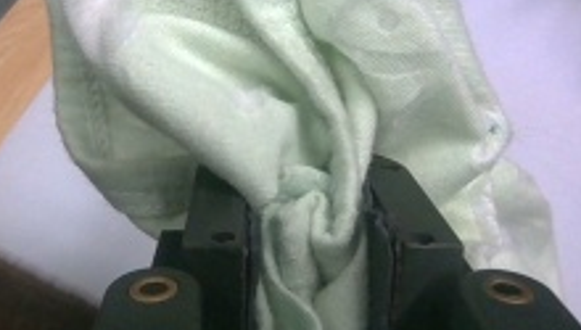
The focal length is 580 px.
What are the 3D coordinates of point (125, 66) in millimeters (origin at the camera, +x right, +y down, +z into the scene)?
(-27, -16, 92)

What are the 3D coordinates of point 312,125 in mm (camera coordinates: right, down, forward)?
(4, -7, 106)

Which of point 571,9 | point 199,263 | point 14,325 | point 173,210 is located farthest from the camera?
point 571,9

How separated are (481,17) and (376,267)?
43.1cm

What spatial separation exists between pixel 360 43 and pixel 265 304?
4.8cm

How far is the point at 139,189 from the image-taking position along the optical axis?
123 mm

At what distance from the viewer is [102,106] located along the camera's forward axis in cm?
11.3

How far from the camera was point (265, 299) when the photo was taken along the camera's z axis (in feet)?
0.298

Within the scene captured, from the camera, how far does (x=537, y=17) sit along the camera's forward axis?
47.3 cm

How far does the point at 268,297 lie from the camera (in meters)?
0.091

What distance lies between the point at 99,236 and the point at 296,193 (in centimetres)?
31.0

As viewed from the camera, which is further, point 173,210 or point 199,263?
point 173,210

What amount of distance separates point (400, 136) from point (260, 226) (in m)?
0.037

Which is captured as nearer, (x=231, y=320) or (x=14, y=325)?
(x=231, y=320)

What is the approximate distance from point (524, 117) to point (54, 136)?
0.342 metres

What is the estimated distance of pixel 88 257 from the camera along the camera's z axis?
367mm

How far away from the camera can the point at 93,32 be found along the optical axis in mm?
93

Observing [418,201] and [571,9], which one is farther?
[571,9]

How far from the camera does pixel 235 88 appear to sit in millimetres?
98

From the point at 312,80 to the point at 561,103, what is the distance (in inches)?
15.05

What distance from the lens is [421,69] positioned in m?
0.106

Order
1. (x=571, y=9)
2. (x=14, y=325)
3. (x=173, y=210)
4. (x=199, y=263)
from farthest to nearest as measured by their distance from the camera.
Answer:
(x=571, y=9)
(x=14, y=325)
(x=173, y=210)
(x=199, y=263)

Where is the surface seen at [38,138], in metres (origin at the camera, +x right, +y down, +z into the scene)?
(-0.189, -0.020, 0.416)
